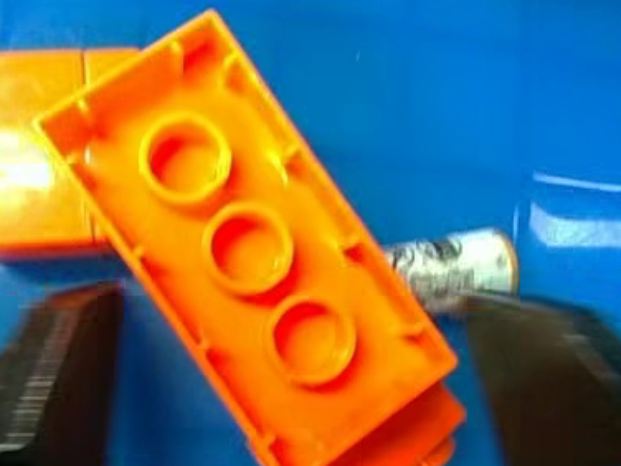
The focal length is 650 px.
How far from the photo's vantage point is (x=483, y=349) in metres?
0.112

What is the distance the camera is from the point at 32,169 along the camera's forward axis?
0.091 meters

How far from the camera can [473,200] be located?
129 millimetres

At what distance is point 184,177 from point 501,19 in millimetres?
81

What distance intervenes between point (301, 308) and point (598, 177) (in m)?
0.078

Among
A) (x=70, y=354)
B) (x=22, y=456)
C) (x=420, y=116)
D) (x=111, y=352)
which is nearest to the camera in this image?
(x=22, y=456)

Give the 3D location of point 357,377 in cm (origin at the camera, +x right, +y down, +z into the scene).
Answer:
(0.7, 2.1, 9.4)

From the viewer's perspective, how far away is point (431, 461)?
0.104m

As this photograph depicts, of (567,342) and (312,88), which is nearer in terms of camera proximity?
(567,342)

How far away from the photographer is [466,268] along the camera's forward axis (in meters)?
0.114

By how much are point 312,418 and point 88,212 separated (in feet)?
0.146

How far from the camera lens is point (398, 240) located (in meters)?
0.123

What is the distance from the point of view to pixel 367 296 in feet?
0.309

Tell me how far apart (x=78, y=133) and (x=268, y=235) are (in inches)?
1.23

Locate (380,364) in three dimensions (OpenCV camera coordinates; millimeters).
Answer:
(10, 19, 94)

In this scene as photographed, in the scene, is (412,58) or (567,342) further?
(412,58)

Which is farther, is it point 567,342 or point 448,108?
point 448,108

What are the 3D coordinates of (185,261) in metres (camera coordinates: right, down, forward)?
(-0.018, 0.004, 0.095)

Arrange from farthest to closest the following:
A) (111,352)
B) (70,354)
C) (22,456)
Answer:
(111,352) → (70,354) → (22,456)

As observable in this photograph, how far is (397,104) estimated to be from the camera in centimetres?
12.9

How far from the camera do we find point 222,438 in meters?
0.108

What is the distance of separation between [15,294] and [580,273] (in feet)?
0.348

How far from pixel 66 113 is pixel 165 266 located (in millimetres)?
26
